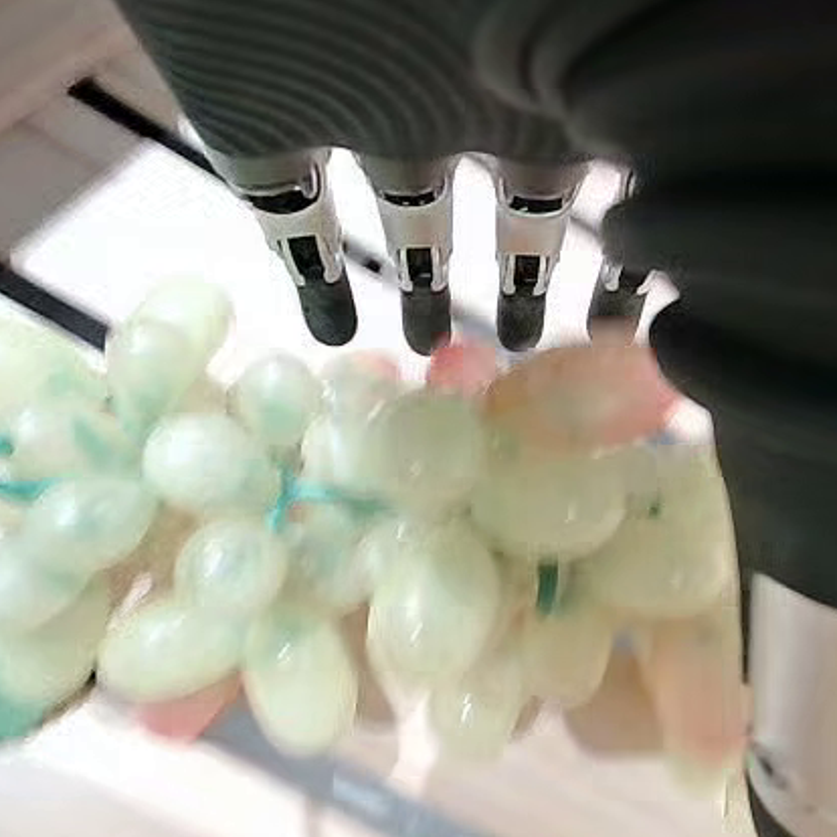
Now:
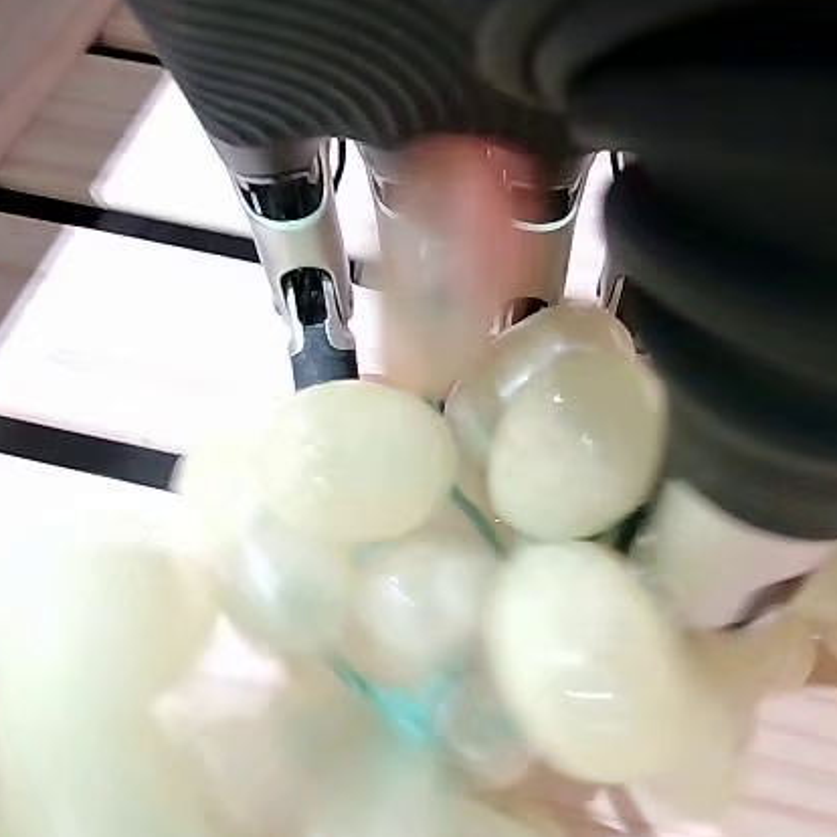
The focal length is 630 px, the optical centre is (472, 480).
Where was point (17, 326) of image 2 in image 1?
[78, 213]
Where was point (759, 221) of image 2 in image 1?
on the gripper
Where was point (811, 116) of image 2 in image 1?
on the gripper
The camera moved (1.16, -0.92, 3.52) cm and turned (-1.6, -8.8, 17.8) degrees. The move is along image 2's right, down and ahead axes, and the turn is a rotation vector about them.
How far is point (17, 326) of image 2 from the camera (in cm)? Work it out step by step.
In image 1: (78, 213)
Lens distortion: small
Without the rotation = (78, 213) rotated by (1.6, 8.8, -17.8) degrees = (139, 326)
Parallax in x = 139 - 17 = 122 px
Pixels from centre = 139 - 472 = -333 px
Depth = (focal length · move right - pixels from centre · move ahead) / parallax = (630 · 1.16 - (-333) · 3.52) / 122 = (730.8 - (-1172.16)) / 122 = 1902.96 / 122 = 15.6 cm
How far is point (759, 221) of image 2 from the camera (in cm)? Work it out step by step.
In image 1: it moves with the camera, so can't triangulate
Depth ≈ 4.8 cm
